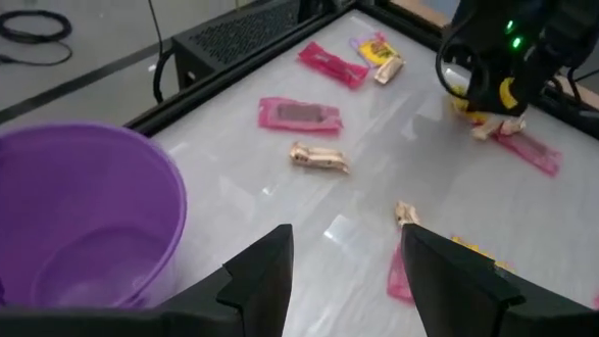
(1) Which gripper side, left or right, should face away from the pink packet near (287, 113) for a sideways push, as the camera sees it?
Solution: right
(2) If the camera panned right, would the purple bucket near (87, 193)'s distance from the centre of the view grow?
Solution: yes
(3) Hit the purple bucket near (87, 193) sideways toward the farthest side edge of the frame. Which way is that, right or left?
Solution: right
